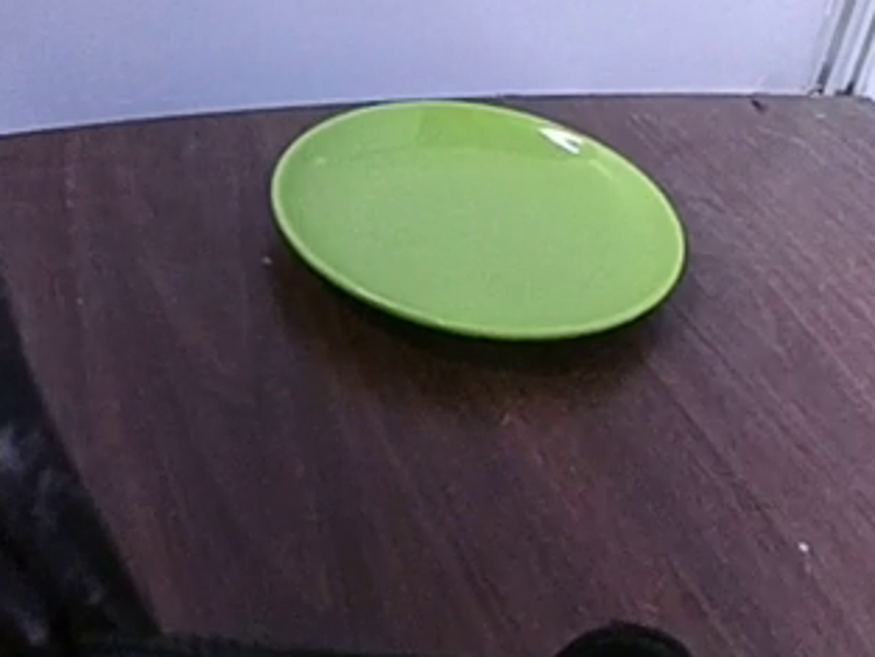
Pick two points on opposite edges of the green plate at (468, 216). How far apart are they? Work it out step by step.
Actual span ≈ 14.9 cm
Edge pixels: (278, 170), (680, 270)
Span in pixels = sqrt((680 - 278)^2 + (270 - 170)^2) = 414 px
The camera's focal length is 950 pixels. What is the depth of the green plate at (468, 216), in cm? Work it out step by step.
Distance from the camera = focal length * actual span / span in pixels = 950 * 14.9 / 414 = 34.2 cm
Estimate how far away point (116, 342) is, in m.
0.279
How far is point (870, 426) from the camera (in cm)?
31.3
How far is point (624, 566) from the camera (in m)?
0.249
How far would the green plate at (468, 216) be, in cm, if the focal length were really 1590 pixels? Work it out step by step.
Distance from the camera = focal length * actual span / span in pixels = 1590 * 14.9 / 414 = 57.2 cm
